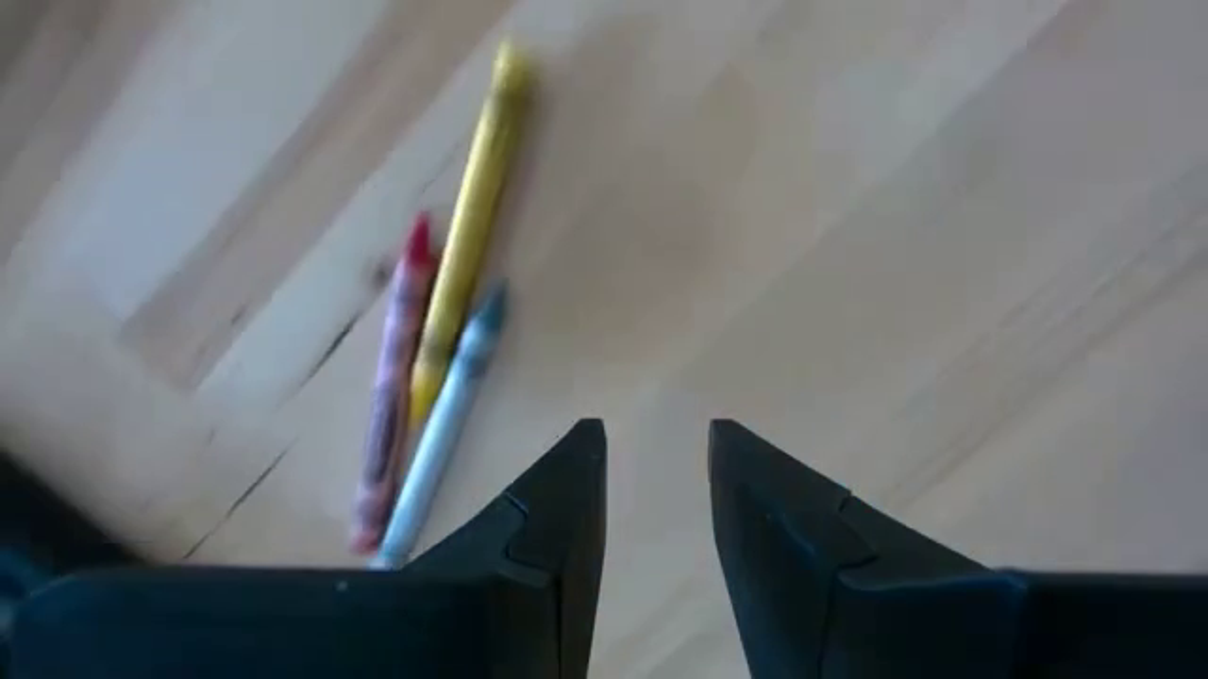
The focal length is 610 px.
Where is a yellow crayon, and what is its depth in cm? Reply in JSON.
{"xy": [497, 132], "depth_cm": 14.0}
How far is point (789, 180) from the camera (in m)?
0.143
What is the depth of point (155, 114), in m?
0.147
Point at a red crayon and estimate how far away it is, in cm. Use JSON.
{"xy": [408, 291], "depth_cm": 14.9}
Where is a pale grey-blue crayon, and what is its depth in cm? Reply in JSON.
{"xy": [480, 336], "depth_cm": 15.2}
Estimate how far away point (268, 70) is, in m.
0.143
